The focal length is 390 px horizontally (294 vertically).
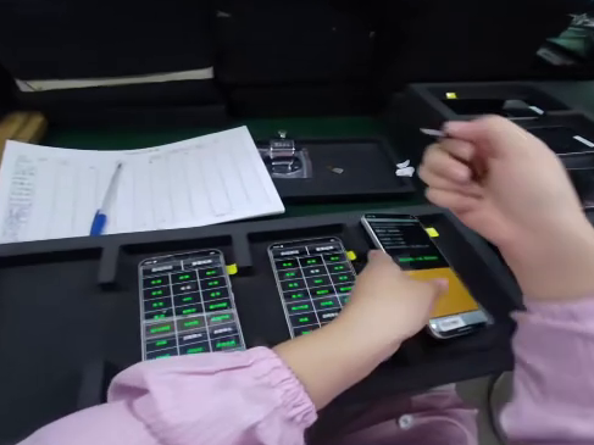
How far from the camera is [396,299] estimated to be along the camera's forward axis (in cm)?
24.3

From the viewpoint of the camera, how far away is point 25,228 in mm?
417

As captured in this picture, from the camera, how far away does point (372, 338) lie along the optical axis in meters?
0.223

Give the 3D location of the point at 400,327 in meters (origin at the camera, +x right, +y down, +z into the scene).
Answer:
(0.063, 0.083, 0.230)

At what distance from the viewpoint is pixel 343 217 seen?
412 mm

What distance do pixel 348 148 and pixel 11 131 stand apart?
1.470 ft

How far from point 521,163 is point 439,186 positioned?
0.165 ft

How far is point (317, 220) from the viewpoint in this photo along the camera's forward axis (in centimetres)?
40.9

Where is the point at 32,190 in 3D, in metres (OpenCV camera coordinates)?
(-0.296, -0.048, 0.451)

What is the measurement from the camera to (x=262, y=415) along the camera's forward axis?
18.4 centimetres

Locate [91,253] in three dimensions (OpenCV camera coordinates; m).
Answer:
(-0.190, 0.038, 0.371)

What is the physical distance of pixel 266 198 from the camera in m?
0.432

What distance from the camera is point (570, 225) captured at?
203 mm

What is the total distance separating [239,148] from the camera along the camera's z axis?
0.500 meters
